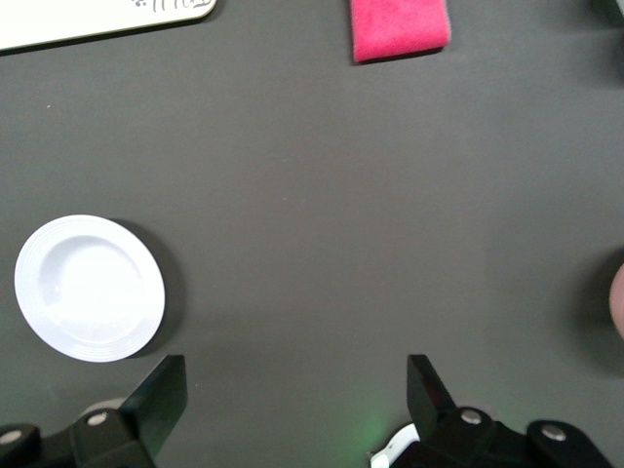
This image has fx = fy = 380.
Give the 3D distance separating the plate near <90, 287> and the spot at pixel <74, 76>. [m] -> 0.303 m
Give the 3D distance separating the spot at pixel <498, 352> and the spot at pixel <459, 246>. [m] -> 0.176 m
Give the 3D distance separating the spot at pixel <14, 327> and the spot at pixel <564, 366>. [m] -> 0.855 m
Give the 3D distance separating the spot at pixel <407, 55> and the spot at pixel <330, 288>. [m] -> 0.335 m
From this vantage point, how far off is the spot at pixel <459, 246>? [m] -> 0.535 m
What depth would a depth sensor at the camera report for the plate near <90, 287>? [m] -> 0.566 m
